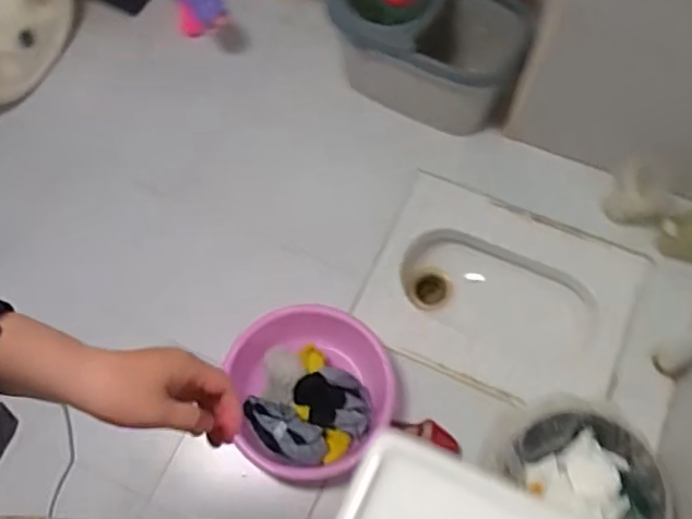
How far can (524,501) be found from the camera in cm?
44.1

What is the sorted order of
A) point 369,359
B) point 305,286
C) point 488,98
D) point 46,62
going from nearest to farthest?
point 369,359 < point 488,98 < point 46,62 < point 305,286

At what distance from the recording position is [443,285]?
1552 mm

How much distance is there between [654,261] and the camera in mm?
1400

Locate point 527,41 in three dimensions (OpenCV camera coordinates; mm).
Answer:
(393, -470, 1378)

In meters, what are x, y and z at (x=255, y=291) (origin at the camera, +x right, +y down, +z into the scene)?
(-0.265, 0.095, 1.873)

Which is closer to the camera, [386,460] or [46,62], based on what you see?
[386,460]

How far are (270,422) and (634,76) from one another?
1244mm

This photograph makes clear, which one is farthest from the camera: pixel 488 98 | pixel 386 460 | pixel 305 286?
pixel 305 286

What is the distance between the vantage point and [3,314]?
0.426 m

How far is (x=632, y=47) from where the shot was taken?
1.533 m

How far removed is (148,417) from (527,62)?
4.041 ft

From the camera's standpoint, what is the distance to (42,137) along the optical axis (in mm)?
1674

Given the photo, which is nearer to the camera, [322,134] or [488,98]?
[488,98]

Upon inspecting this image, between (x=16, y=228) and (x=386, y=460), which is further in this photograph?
(x=16, y=228)

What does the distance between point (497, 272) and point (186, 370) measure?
115.0 centimetres

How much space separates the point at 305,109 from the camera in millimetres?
1667

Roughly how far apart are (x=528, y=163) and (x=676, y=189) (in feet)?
1.064

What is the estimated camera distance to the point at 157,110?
177.2 centimetres

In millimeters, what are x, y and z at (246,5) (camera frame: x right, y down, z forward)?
(-270, -687, 1734)

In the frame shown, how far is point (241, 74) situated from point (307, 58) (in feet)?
0.688

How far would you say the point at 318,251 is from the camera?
72.80 inches

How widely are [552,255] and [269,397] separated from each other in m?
0.723
